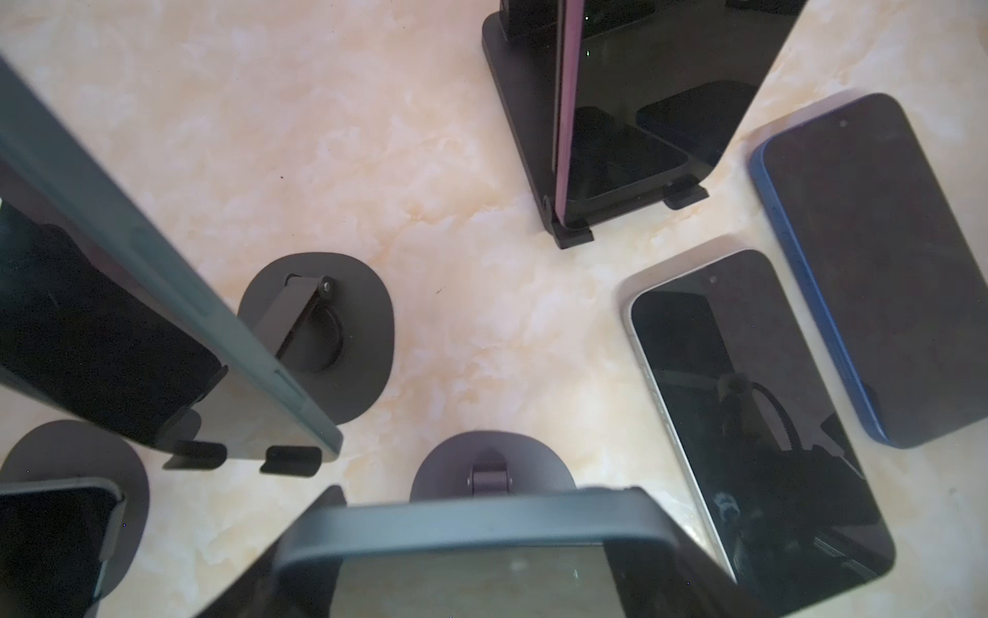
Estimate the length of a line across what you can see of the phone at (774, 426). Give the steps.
Physical size ≈ 7.2 cm
Opposite edges: (684, 466), (831, 402)
Size in pixels = √((831 - 684)² + (466 - 402)²) = 160 px
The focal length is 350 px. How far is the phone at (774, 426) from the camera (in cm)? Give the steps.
Depth = focal length · physical size / size in pixels = 350 · 7.2 / 160 = 15.8 cm
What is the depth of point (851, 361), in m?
0.157
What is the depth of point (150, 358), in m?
0.070
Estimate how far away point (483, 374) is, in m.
0.171
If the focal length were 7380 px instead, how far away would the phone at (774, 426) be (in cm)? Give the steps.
Depth = focal length · physical size / size in pixels = 7380 · 7.2 / 160 = 332.1 cm
